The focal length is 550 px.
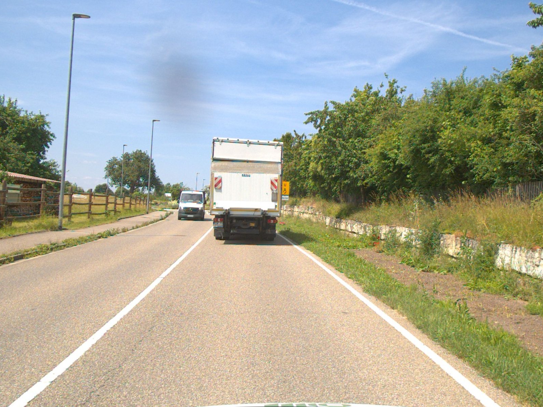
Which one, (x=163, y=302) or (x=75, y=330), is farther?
(x=163, y=302)

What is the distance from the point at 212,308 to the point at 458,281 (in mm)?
6380

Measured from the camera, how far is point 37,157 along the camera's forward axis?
1701 inches

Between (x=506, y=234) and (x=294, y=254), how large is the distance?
6.77 metres

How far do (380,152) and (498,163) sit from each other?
8125 mm

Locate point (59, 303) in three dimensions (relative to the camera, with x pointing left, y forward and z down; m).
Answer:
(3.12, 8.13, 1.40)

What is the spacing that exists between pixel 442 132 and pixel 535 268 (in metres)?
9.24

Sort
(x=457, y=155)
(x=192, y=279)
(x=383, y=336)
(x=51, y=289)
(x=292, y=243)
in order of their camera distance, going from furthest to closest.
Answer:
(x=292, y=243) > (x=457, y=155) > (x=192, y=279) > (x=51, y=289) > (x=383, y=336)

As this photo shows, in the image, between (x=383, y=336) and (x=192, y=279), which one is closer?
(x=383, y=336)

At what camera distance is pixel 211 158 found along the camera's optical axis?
19129 millimetres

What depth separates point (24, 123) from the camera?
43468 millimetres

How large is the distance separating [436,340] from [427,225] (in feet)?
30.8

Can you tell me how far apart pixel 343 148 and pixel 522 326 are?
2240cm

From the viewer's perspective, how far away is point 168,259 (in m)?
14.3

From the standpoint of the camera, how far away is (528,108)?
14234 mm

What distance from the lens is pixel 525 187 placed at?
15.0 metres

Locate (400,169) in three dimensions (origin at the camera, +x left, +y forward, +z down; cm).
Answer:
(-565, 2380, -140)

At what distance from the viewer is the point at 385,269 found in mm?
12789

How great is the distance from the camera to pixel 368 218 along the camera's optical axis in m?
24.1

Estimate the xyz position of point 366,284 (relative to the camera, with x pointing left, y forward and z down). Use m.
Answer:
(-1.78, 10.22, 1.45)

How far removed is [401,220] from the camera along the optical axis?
1989 centimetres

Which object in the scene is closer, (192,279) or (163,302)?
(163,302)

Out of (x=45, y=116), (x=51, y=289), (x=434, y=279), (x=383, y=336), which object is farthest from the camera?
(x=45, y=116)
